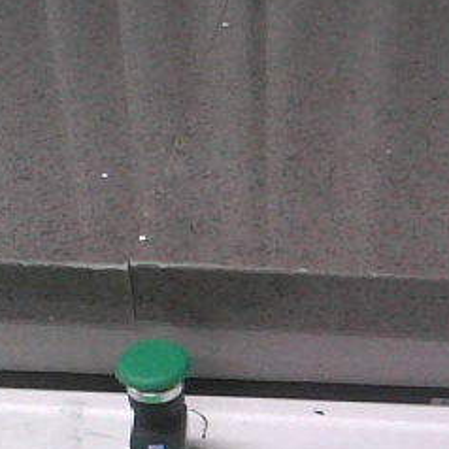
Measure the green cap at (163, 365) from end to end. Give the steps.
Physical size ~ 3.7 cm
Edge pixels: (117, 365), (189, 365)
Size in pixels = 189 - 117 = 72 px
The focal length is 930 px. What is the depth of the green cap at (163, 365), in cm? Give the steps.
Distance = focal length * physical size / size in pixels = 930 * 3.7 / 72 = 47.8 cm
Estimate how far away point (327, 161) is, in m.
0.631
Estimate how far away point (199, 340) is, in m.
0.559
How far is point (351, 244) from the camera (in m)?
0.541
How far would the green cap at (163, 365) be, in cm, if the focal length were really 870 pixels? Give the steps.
Distance = focal length * physical size / size in pixels = 870 * 3.7 / 72 = 44.7 cm
